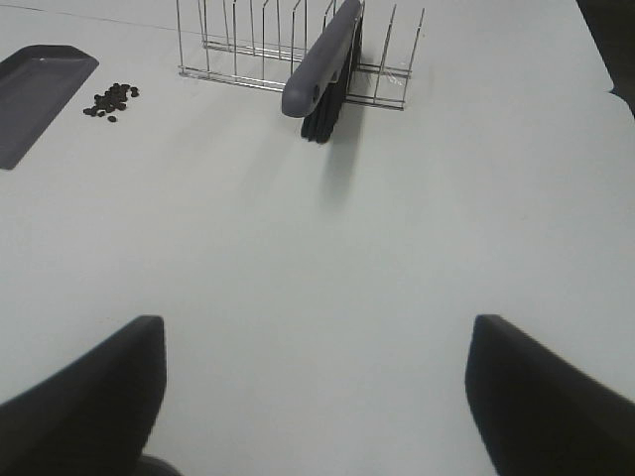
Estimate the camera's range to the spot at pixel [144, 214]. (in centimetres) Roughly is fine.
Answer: 49 centimetres.
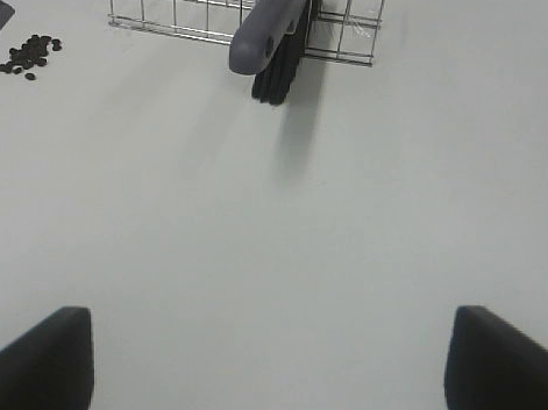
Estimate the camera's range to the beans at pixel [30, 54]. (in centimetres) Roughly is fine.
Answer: 61 centimetres.
